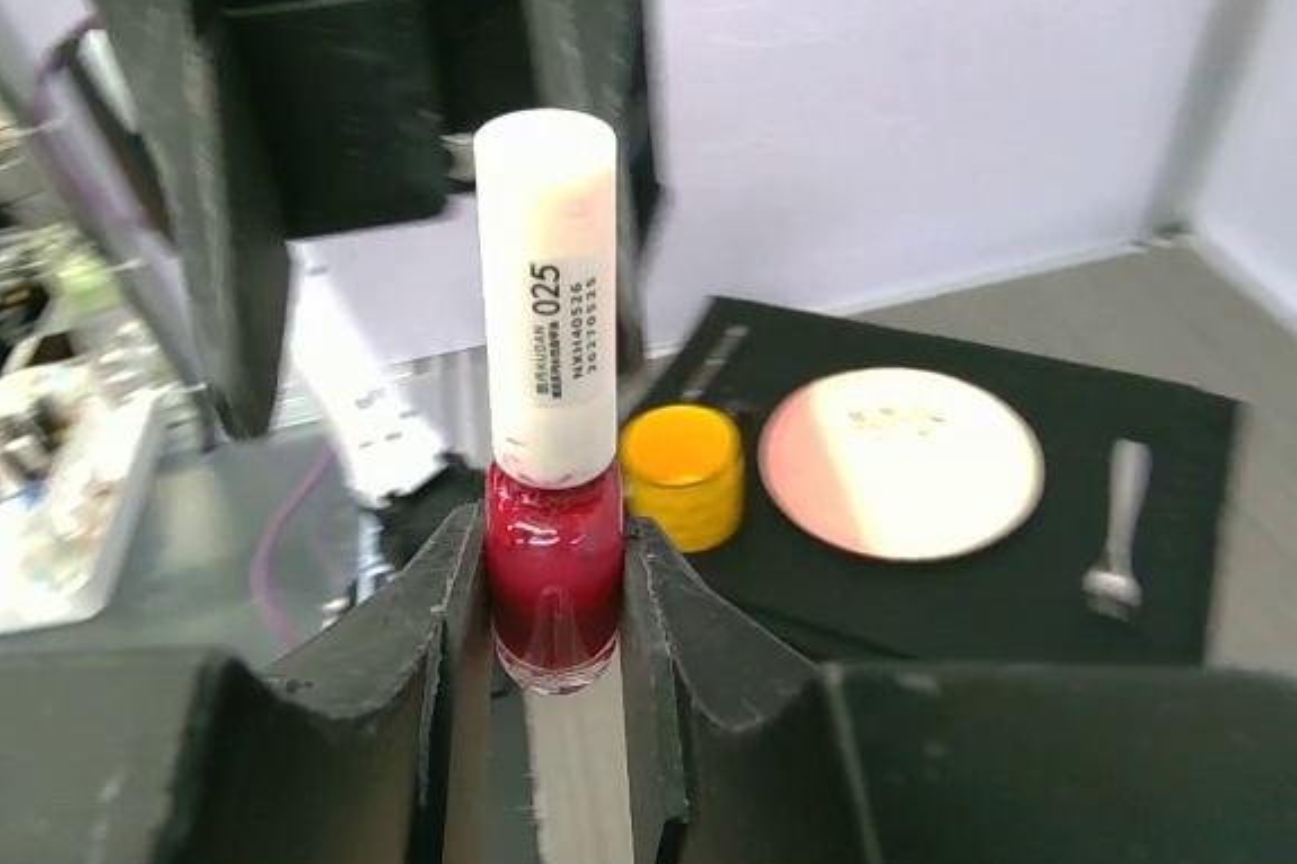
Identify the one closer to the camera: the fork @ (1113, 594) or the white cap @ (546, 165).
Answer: the white cap
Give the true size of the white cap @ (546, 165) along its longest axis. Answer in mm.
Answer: 47mm
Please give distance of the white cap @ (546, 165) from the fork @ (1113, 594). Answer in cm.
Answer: 64cm
